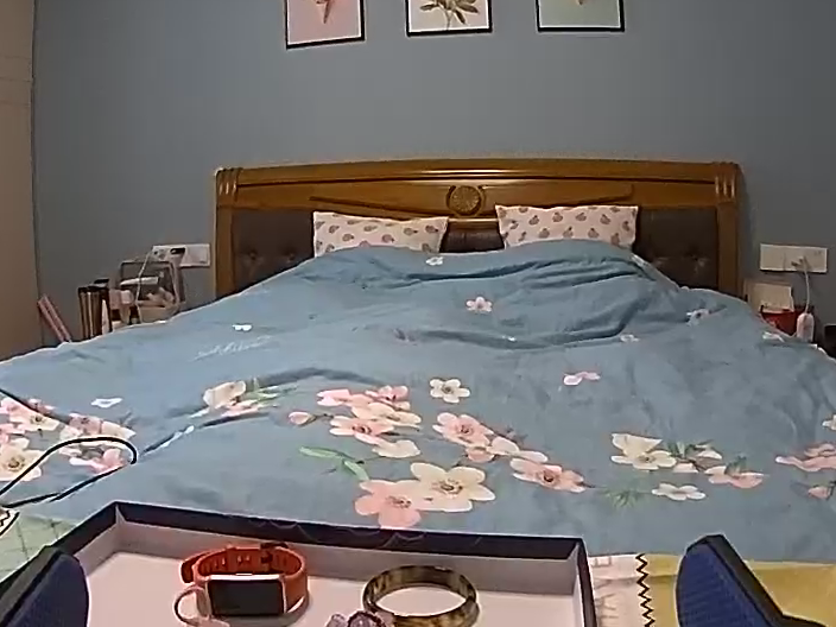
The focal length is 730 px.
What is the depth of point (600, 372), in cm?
126.2
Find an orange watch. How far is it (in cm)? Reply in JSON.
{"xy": [239, 580], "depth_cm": 37.1}
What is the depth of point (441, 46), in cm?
236.4
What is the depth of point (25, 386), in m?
1.23
